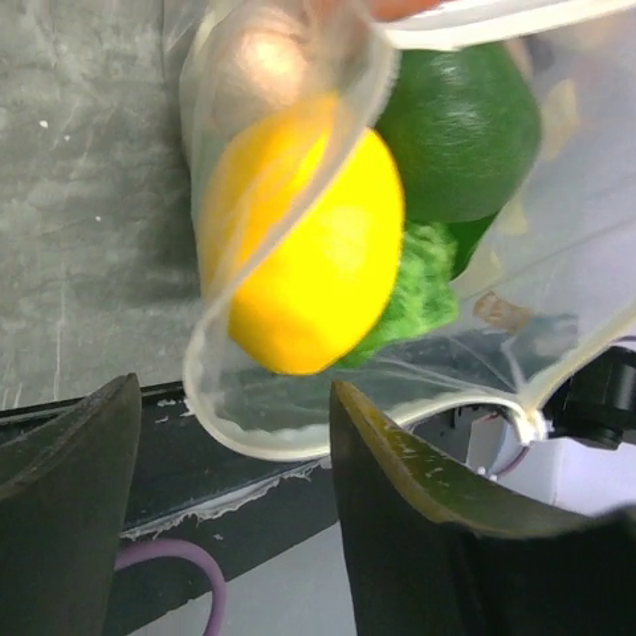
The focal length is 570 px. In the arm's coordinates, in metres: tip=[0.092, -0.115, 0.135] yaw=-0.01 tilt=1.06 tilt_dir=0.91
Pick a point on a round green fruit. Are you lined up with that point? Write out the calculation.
Round green fruit: pixel (460, 126)
Going straight down, the gripper lands at: (18, 336)
Gap right in the picture ~ 0.078 m
Gap up in the picture ~ 0.076 m
Picture right, in the arm's axes = (cos(yaw), sin(yaw)) = (cos(-0.01), sin(-0.01)) = (1.000, -0.010)
Picture up, in the arm's axes = (-sin(yaw), cos(yaw)) = (0.010, 1.000)
Move = gap right * picture right + gap up * picture up = 0.078 * (1.000, -0.010) + 0.076 * (0.010, 1.000) = (0.079, 0.075) m
Goal = tip + move = (0.092, -0.115) + (0.079, 0.075) = (0.171, -0.040) m
Distance to move = sqrt(0.079**2 + 0.075**2) = 0.109 m
Lined up (within 0.02 m)? 0.109 >= 0.02, so no
